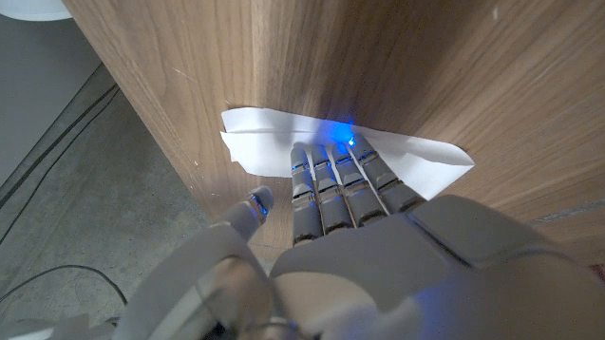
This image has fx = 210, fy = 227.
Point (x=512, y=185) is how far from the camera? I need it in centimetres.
18.8cm
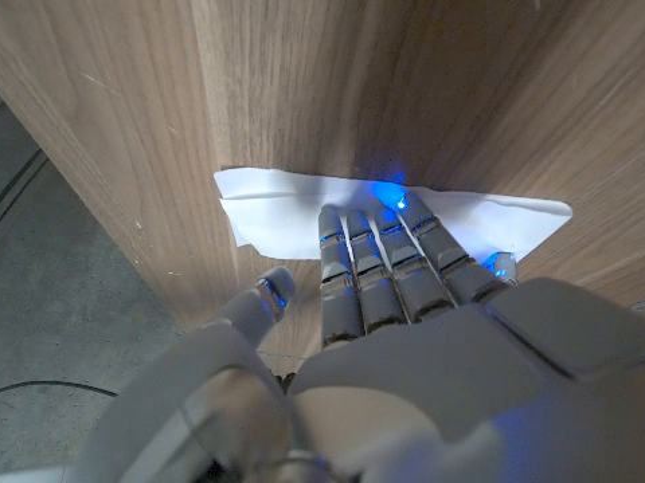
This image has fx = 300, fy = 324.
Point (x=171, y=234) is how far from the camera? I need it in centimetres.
21.8cm
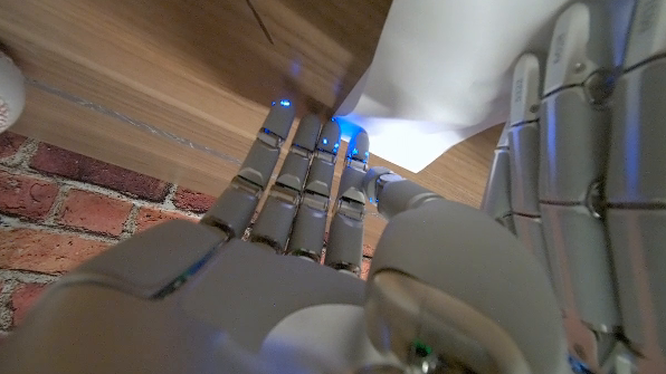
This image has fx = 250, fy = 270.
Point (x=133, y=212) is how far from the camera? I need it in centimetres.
44.8cm
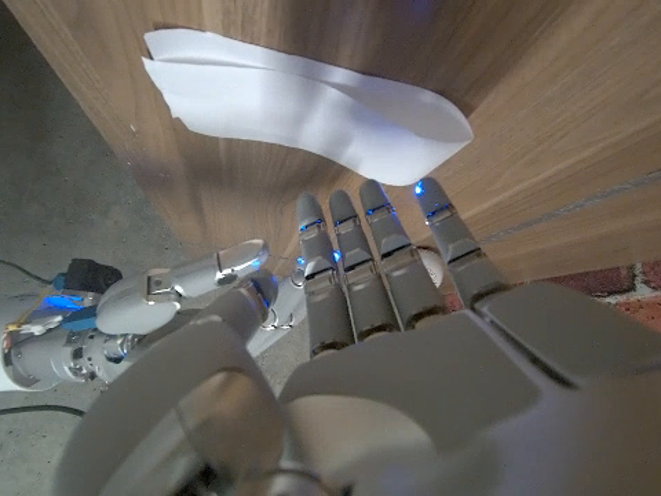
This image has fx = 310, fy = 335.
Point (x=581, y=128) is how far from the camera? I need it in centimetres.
22.4cm
